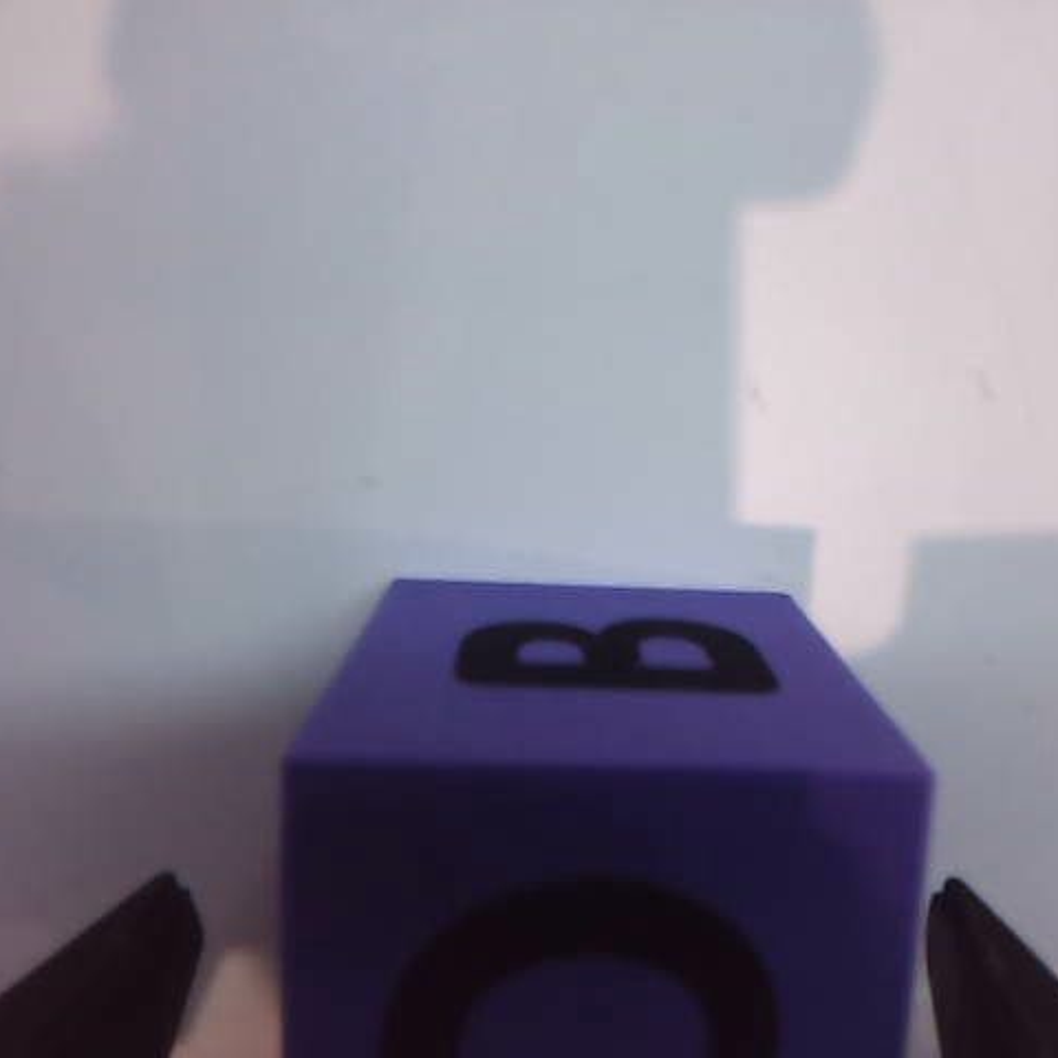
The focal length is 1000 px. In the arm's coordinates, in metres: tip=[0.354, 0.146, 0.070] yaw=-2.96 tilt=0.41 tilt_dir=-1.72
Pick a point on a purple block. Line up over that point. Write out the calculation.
Purple block: at (607, 818)
Spot straight below the gripper: (567, 916)
Offset right in the picture ≈ 0.003 m
Offset up in the picture ≈ 0.017 m
Picture right, in the arm's axes = (cos(yaw), sin(yaw)) = (cos(-2.96), sin(-2.96)) = (-0.984, -0.181)
Picture up, in the arm's axes = (-sin(yaw), cos(yaw)) = (0.181, -0.984)
Move = offset right × picture right + offset up × picture up = 0.003 × (-0.984, -0.181) + 0.017 × (0.181, -0.984) = (0.000, -0.017) m
Target = tip + move = (0.354, 0.146) + (0.000, -0.017) = (0.354, 0.129) m
Distance to move = √(0.000² + (-0.017)²) = 0.017 m
Lined up before the move (within 0.02 m)? 0.017 < 0.02, so yes
